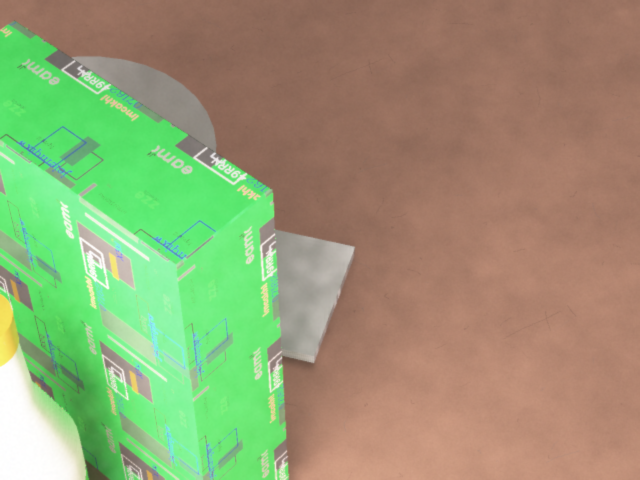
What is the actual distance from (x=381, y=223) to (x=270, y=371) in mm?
235

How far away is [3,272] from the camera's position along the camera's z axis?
800mm

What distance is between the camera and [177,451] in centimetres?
78.0

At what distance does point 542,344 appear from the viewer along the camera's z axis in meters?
0.929

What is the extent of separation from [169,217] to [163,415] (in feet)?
0.415

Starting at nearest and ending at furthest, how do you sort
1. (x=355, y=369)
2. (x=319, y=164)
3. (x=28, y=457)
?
(x=28, y=457)
(x=355, y=369)
(x=319, y=164)

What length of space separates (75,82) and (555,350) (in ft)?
1.106

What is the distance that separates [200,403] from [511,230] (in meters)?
0.311

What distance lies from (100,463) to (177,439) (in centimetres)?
11.2

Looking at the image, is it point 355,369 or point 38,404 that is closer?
point 38,404

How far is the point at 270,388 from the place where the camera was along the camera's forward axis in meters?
0.785

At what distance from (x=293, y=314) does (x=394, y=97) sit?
0.195 metres

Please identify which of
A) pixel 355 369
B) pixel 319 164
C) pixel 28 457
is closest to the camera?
pixel 28 457

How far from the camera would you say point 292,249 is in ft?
3.183

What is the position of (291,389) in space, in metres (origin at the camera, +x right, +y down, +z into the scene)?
(-0.016, 0.083, 0.911)

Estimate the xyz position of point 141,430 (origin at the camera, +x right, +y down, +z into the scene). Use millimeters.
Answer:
(-87, 93, 797)

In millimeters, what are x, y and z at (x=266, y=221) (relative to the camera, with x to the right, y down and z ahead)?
(-23, -8, 699)

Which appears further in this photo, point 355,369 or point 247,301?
point 355,369

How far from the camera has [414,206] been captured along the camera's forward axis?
3.280 feet

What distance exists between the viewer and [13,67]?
740mm

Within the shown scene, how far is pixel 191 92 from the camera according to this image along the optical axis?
42.08 inches

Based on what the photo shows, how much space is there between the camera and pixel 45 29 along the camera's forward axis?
1112 millimetres
